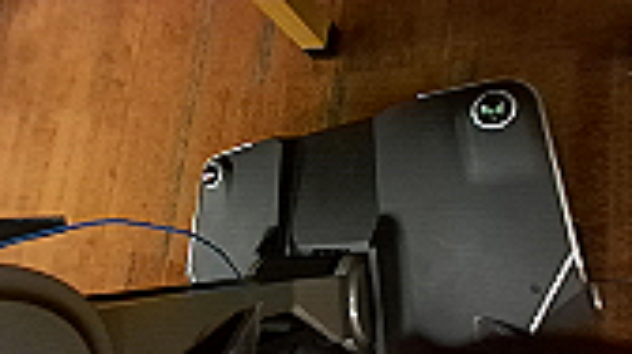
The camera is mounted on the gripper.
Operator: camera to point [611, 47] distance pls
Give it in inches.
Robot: 24.9
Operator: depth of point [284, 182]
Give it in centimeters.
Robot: 63.1
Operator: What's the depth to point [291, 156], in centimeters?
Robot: 66.4
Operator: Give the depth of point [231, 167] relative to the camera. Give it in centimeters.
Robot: 70.5
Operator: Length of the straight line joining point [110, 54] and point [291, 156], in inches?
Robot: 53.2
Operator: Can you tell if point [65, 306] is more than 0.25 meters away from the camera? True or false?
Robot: false
